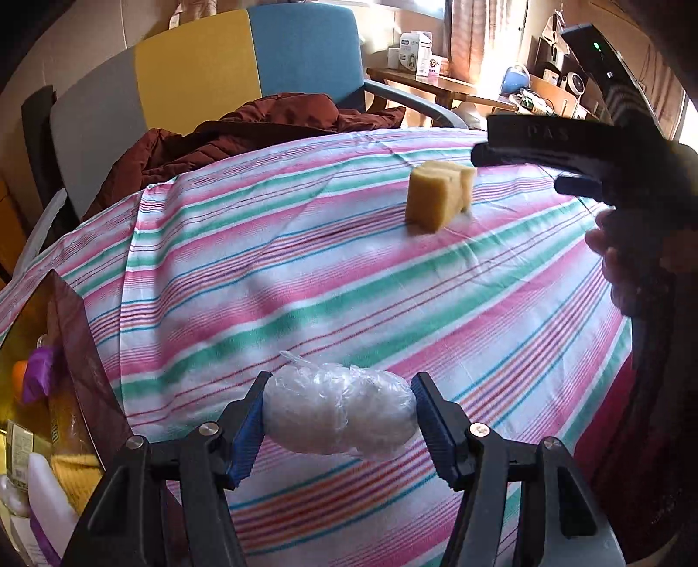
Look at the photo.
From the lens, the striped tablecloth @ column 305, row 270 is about 20.3 cm away.
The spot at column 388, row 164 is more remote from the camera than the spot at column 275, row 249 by 9.8 cm.
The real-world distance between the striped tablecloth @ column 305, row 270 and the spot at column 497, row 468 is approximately 18.0 cm.
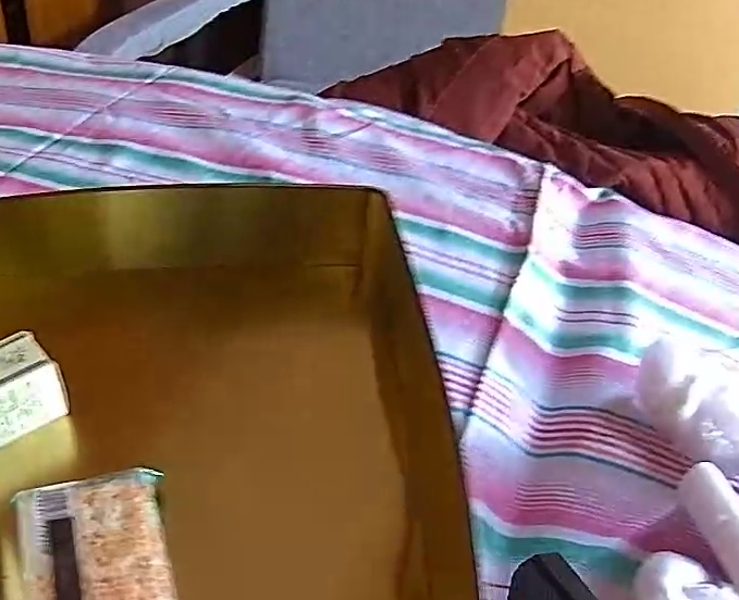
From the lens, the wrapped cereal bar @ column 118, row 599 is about 18.6 cm away.
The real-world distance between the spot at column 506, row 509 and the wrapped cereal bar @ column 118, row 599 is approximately 16.3 cm.
